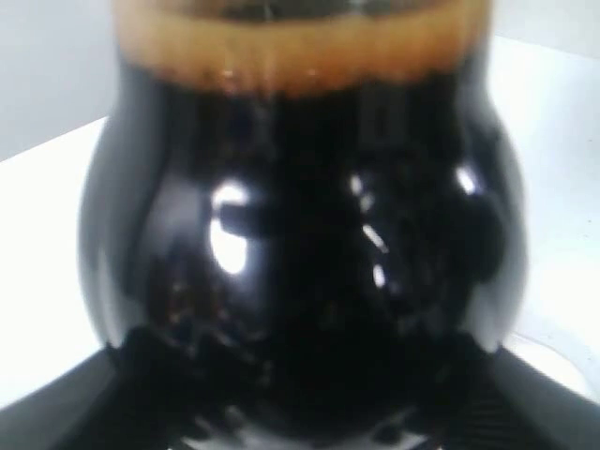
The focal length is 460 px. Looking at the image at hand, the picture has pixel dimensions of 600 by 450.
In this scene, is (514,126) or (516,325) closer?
(516,325)

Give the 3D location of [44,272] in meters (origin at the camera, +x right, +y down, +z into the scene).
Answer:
(-0.151, 0.041, 0.278)

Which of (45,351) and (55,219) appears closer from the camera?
(45,351)

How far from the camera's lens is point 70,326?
0.817 ft

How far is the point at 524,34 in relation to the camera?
0.54 meters

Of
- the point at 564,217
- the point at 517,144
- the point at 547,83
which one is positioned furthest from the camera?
the point at 547,83

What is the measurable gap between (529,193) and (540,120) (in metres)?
0.11

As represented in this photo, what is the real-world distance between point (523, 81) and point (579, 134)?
101 millimetres

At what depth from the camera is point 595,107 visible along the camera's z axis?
1.375 feet

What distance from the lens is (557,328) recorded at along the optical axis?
0.24 metres

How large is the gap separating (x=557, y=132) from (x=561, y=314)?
19.7 centimetres

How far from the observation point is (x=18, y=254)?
0.29 metres

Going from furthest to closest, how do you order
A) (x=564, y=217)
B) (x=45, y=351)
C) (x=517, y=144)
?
(x=517, y=144), (x=564, y=217), (x=45, y=351)

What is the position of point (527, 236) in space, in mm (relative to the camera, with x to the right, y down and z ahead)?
(143, 20, 290)

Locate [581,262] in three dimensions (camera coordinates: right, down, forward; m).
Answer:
(0.166, 0.034, 0.274)

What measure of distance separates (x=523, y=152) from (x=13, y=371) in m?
0.36

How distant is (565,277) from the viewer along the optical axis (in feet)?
0.87

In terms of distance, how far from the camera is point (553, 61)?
49.6cm

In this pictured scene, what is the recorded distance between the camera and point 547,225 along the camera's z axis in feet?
0.98

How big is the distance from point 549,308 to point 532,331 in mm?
21

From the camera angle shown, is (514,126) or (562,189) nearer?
(562,189)

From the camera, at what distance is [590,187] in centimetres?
32.8
